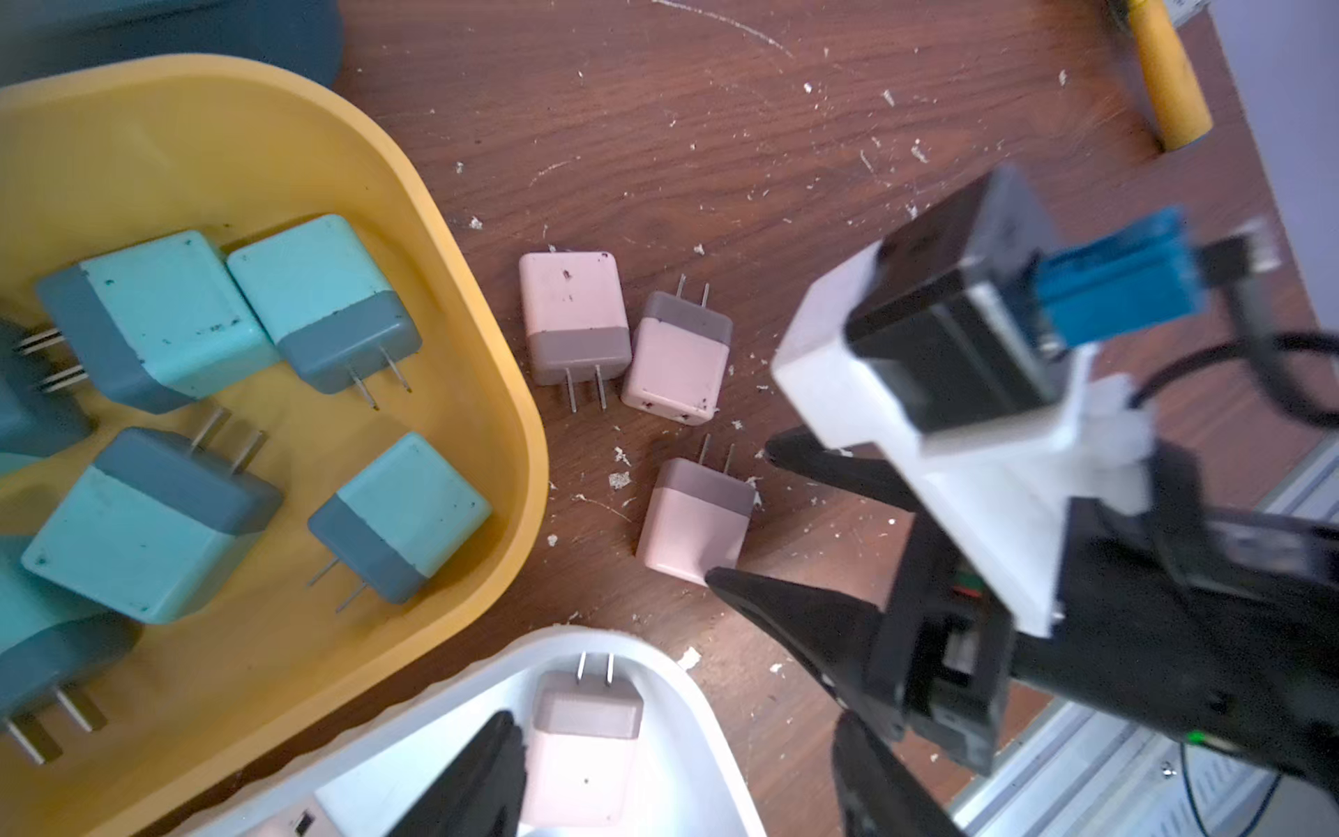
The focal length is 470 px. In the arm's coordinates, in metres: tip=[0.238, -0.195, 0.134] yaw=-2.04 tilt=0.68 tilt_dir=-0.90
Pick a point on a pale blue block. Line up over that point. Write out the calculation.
Pale blue block: pixel (411, 498)
Where the gripper would land: (618, 657)
Offset right in the image ≈ -0.066 m
Offset up in the image ≈ 0.045 m
Image right, in the arm's axes = (cos(yaw), sin(yaw)) = (cos(-2.04), sin(-2.04)) = (-0.452, -0.892)
Image up, in the arm's axes = (-sin(yaw), cos(yaw)) = (0.892, -0.452)
Move = offset right · image right + offset up · image up = -0.066 · (-0.452, -0.892) + 0.045 · (0.892, -0.452) = (0.070, 0.039) m
Target = tip + move = (0.238, -0.195) + (0.070, 0.039) = (0.308, -0.156) m
Distance to move = √(0.070² + 0.039²) = 0.080 m
Lined up before the move (within 0.02 m)? 0.080 ≥ 0.02, so no
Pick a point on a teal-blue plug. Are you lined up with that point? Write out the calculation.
Teal-blue plug: pixel (164, 513)
Where the gripper would land: (618, 657)
Offset right in the image ≈ -0.133 m
Offset up in the image ≈ 0.040 m
Image right, in the arm's axes = (cos(yaw), sin(yaw)) = (cos(-2.04), sin(-2.04)) = (-0.452, -0.892)
Image up, in the arm's axes = (-sin(yaw), cos(yaw)) = (0.892, -0.452)
Move = offset right · image right + offset up · image up = -0.133 · (-0.452, -0.892) + 0.040 · (0.892, -0.452) = (0.096, 0.101) m
Target = tip + move = (0.238, -0.195) + (0.096, 0.101) = (0.334, -0.094) m
Distance to move = √(0.096² + 0.101²) = 0.139 m
Lined up (within 0.02 m)? 0.139 ≥ 0.02, so no
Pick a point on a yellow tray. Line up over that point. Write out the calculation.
Yellow tray: pixel (155, 146)
Where the gripper would land: (618, 657)
Offset right in the image ≈ -0.132 m
Offset up in the image ≈ 0.137 m
Image right, in the arm's axes = (cos(yaw), sin(yaw)) = (cos(-2.04), sin(-2.04)) = (-0.452, -0.892)
Image up, in the arm's axes = (-sin(yaw), cos(yaw)) = (0.892, -0.452)
Move = offset right · image right + offset up · image up = -0.132 · (-0.452, -0.892) + 0.137 · (0.892, -0.452) = (0.182, 0.056) m
Target = tip + move = (0.238, -0.195) + (0.182, 0.056) = (0.420, -0.139) m
Distance to move = √(0.182² + 0.056²) = 0.190 m
Lined up before the move (within 0.02 m)? 0.190 ≥ 0.02, so no
